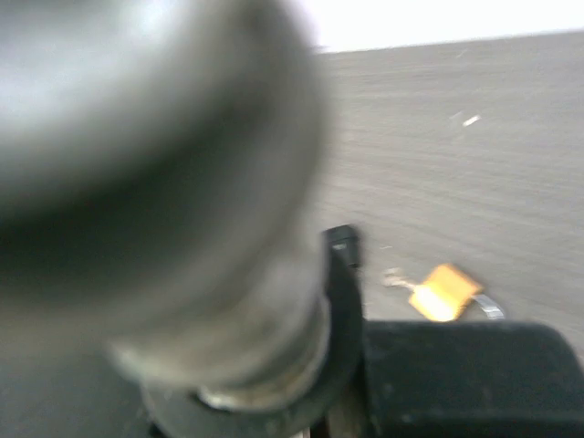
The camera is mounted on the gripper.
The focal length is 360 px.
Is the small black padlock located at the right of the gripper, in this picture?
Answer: yes
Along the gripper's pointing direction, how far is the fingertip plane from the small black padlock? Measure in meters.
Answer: 0.165 m along the approach axis.
